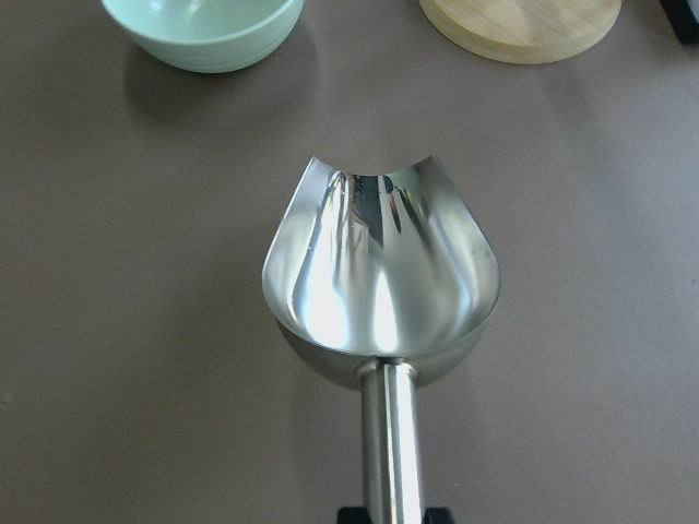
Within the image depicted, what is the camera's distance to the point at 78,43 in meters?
0.367

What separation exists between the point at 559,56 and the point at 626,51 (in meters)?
0.050

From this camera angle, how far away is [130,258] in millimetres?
308

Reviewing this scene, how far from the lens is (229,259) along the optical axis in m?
0.306

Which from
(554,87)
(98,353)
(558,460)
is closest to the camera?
(558,460)

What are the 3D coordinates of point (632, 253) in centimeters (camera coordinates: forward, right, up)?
(30.2, 16.9, 0.4)

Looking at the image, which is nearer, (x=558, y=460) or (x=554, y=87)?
(x=558, y=460)

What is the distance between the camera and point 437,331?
0.170 m

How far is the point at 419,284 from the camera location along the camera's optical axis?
186 mm

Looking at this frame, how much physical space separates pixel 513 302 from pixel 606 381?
64mm

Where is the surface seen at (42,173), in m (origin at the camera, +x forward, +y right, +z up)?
(0.329, -0.202, 0.057)

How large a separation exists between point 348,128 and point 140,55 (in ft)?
0.534

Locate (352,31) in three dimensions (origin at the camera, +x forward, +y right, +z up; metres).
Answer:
(0.365, 0.001, 0.166)

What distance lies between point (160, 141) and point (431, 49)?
0.652 feet

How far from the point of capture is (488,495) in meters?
0.259

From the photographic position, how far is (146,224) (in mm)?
315

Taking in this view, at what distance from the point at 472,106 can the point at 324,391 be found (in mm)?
210

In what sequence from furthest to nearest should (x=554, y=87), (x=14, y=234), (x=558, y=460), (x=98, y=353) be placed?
1. (x=554, y=87)
2. (x=14, y=234)
3. (x=98, y=353)
4. (x=558, y=460)

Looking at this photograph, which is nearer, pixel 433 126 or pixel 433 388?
pixel 433 388

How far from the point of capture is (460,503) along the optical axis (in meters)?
0.257

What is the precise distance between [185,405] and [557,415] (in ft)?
0.663

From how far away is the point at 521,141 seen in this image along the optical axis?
33.1 centimetres

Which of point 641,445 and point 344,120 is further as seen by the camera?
point 344,120
